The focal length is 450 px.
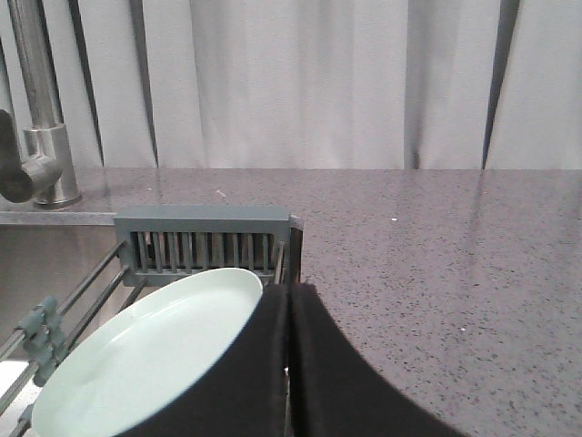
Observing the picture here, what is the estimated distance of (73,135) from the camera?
0.630 m

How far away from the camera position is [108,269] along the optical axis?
476 mm

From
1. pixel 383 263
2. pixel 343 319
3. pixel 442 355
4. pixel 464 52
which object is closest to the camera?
pixel 442 355

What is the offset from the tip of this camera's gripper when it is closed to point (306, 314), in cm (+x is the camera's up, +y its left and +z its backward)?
(0.6, -0.4, 2.3)

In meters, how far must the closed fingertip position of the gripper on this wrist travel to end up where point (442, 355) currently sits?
0.176

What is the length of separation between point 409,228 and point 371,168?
205 millimetres

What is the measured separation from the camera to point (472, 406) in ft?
0.742

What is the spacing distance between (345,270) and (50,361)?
0.240 meters

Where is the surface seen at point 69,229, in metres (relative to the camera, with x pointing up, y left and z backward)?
(-0.031, 0.240, -0.495)

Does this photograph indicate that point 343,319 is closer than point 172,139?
Yes

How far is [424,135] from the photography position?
24.03 inches

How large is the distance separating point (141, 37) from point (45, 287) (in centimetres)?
32.9

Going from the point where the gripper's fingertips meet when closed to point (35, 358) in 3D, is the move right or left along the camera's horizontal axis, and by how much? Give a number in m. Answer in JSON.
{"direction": "left", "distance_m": 0.190}

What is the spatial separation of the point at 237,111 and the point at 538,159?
0.406 m

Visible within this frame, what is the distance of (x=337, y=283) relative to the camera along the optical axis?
1.128 feet

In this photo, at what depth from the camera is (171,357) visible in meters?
0.345

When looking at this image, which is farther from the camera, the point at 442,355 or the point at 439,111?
the point at 439,111

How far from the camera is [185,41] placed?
58.0 centimetres

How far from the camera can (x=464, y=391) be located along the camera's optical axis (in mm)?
235

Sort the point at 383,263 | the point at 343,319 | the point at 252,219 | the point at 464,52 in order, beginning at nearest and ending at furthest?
the point at 343,319 → the point at 383,263 → the point at 252,219 → the point at 464,52

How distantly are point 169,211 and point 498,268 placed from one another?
32.9 centimetres

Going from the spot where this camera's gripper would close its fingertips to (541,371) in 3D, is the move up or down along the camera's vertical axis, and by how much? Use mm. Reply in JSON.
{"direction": "down", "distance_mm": 64}

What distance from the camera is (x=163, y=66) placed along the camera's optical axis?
0.591 meters

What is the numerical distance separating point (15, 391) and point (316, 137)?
1.461 feet

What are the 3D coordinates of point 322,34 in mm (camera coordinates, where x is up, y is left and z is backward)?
(214, -42, -578)

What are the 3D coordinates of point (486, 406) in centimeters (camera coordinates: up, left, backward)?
(-10.3, -9.8, -22.6)
